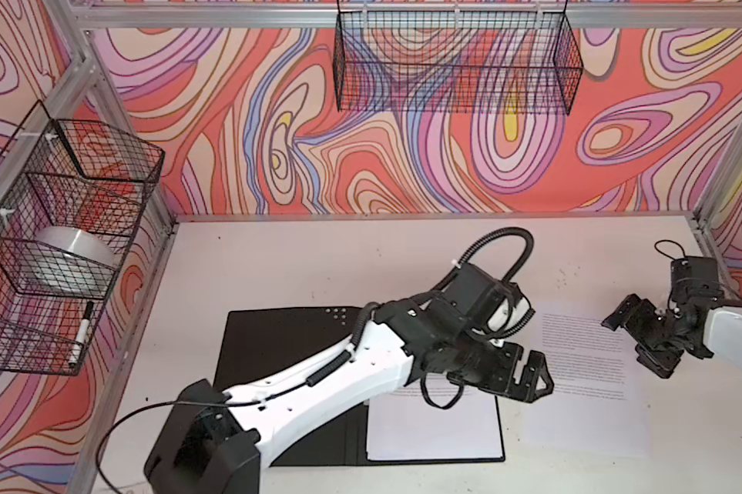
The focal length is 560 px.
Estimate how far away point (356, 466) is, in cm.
88.6
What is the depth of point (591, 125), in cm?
112.3
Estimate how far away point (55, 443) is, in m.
0.88
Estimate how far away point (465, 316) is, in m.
0.63
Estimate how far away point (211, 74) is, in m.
1.02
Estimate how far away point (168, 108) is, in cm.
106.7
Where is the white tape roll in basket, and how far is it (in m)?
(79, 242), 0.739 m
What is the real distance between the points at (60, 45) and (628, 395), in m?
1.11
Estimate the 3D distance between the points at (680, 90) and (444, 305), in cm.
73.8
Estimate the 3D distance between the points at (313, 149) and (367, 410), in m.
0.54
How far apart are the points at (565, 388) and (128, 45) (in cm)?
95.6
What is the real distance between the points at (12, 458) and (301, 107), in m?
0.73
